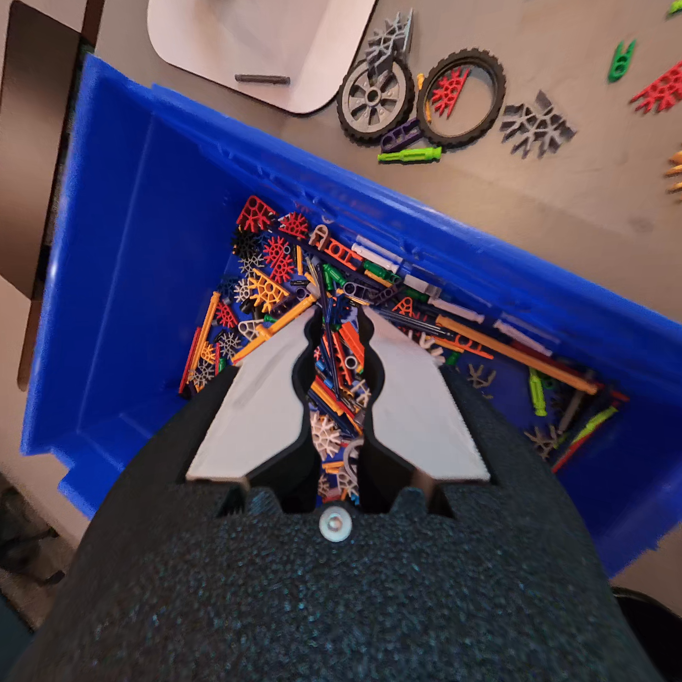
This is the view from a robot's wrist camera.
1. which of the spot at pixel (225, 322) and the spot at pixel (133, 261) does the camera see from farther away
the spot at pixel (225, 322)
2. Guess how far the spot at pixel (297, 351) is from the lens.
4.0 inches
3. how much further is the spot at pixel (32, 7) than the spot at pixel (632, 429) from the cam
4.2 inches
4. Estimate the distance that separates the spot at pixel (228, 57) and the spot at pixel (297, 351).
9.0 inches
